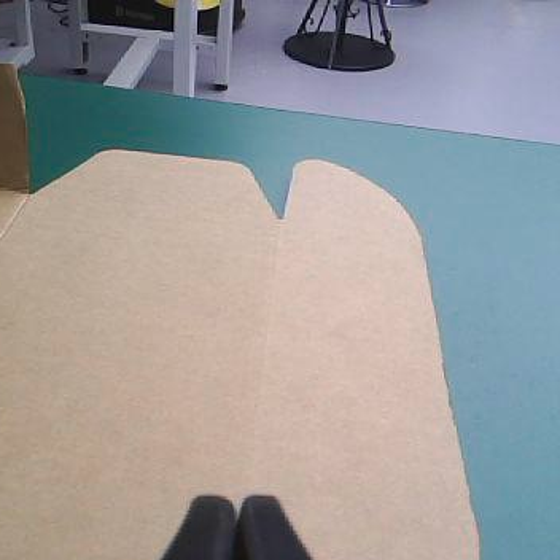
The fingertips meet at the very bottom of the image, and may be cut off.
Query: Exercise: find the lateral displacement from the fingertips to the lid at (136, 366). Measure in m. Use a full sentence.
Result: For the fingers to line up with the lid, the hand should shift 0.050 meters to the left.
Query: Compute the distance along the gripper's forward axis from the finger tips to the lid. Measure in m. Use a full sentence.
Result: The remaining forward travel before the fingers are even with the lid is 0.279 meters.
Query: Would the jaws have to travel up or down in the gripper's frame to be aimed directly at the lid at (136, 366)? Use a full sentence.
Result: For pointing at the lid at (136, 366), the required vertical shift in the gripper's own frame is down.
